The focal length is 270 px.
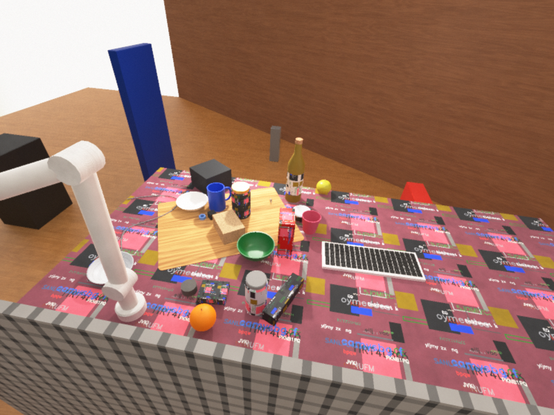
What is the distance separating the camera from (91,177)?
1.689 ft

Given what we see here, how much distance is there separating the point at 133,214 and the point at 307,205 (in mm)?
762

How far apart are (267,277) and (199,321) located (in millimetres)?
277

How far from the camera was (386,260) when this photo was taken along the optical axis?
1.000 metres

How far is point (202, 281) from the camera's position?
870mm

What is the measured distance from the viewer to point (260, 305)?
0.782 m

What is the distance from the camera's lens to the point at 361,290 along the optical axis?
906mm

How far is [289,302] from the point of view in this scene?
83.9 centimetres

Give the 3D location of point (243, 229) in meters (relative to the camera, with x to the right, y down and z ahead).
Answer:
(-0.128, 0.083, 1.039)

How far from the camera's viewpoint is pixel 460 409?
363 mm

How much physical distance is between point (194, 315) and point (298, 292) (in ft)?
1.070

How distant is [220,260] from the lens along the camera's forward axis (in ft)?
3.210

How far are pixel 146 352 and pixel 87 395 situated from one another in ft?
1.221

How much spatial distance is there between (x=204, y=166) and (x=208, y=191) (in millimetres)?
226

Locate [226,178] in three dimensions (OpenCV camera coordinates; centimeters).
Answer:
(-24.5, -13.8, 130.7)

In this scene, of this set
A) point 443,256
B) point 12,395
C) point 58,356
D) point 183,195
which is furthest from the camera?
point 183,195

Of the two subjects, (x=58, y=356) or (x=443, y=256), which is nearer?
(x=58, y=356)

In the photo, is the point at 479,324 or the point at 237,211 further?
the point at 237,211

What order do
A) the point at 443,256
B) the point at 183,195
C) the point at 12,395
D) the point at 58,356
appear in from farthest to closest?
the point at 183,195 → the point at 443,256 → the point at 12,395 → the point at 58,356

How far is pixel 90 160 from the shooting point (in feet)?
1.631

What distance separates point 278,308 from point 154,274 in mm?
438

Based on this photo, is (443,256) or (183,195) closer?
(443,256)

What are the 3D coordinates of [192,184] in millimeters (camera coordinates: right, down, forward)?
(-422, -115, 1351)
